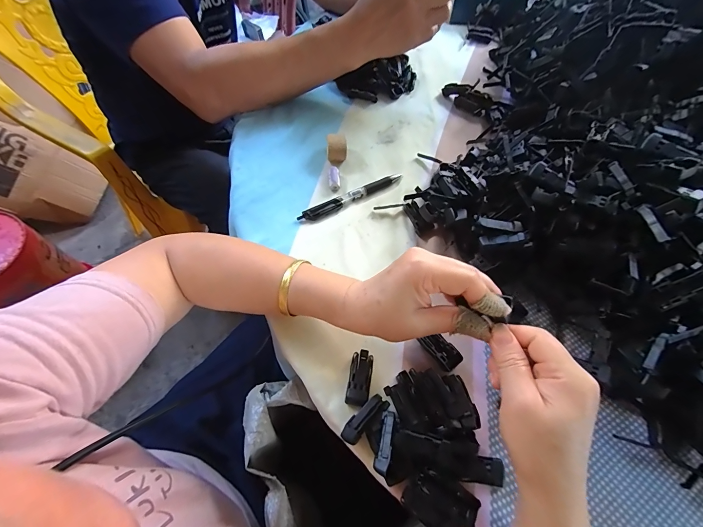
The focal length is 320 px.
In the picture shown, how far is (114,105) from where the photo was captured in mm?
808

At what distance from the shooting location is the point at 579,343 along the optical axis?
1.092 ft

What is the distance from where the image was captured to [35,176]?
1.264 meters

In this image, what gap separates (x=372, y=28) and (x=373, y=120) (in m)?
0.112

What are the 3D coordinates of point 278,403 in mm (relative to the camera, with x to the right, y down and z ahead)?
(-109, 208, 476)

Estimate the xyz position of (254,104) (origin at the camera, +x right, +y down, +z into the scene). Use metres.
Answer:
(-0.145, -0.236, 0.479)

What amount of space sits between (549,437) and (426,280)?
0.116m

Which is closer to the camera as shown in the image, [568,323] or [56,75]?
[568,323]

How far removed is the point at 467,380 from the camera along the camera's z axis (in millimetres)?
305

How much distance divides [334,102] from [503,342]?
429 mm

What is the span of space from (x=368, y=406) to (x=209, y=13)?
0.791m

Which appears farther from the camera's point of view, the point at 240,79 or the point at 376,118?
the point at 376,118

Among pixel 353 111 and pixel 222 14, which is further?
pixel 222 14

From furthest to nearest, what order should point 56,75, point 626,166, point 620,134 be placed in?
point 56,75
point 620,134
point 626,166

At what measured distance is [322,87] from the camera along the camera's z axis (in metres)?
0.498

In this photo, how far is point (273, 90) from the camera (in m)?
0.460

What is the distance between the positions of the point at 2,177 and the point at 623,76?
73.10 inches

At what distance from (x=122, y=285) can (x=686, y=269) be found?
1.555 feet

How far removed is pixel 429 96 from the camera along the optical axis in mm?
521

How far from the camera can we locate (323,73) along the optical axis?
1.507 feet

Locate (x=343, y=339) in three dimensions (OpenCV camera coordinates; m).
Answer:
(-0.008, 0.075, 0.317)

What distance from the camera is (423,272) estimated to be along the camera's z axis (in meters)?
0.226

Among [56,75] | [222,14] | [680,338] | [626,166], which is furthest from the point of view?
[56,75]
